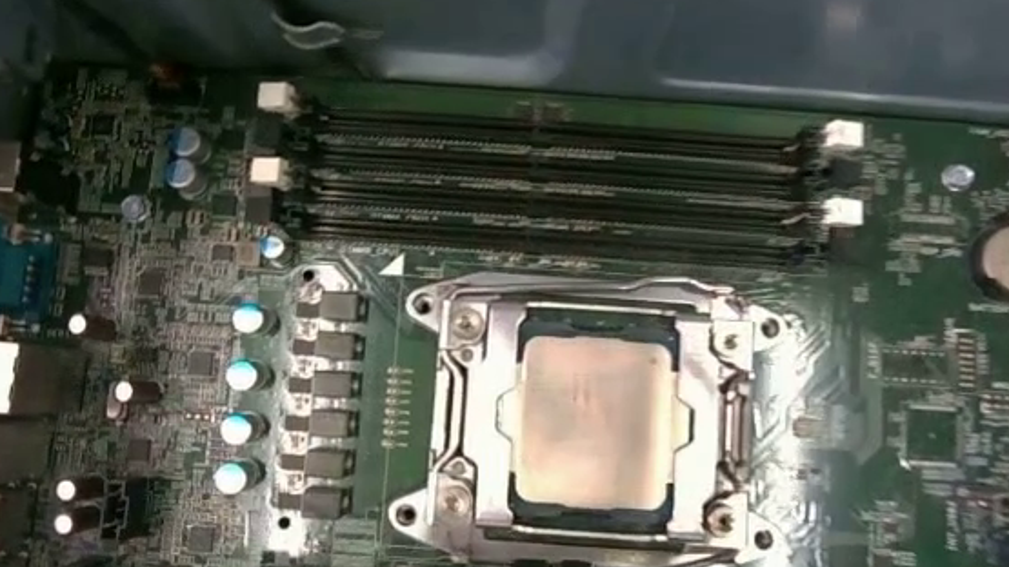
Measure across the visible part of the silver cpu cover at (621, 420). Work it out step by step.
Real span: about 8.2 cm
Endpoints: (435, 413), (749, 426)
Apparent span = sqrt((749 - 435)^2 + (426 - 413)^2) = 314 px
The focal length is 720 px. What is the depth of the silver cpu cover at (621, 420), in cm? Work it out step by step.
Depth = focal length * real span / apparent span = 720 * 8.2 / 314 = 18.8 cm
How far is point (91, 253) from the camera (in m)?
0.196
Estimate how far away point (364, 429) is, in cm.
19.2
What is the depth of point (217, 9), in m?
0.174
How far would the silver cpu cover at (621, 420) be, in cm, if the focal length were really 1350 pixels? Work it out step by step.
Depth = focal length * real span / apparent span = 1350 * 8.2 / 314 = 35.3 cm
